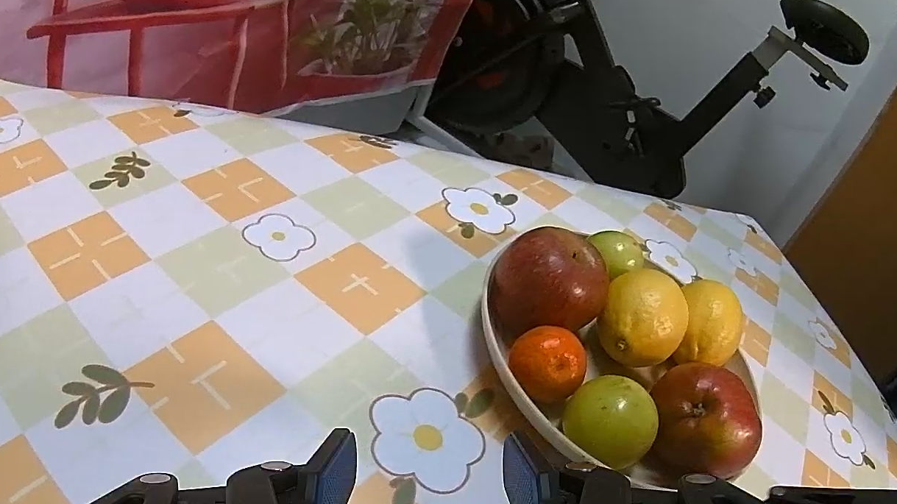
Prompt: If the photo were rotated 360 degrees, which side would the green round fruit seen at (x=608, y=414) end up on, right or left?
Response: Right.

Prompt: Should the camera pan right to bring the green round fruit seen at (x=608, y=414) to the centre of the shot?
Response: Yes.

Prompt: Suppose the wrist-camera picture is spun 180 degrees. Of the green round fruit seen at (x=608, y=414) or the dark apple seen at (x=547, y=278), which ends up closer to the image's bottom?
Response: The dark apple.

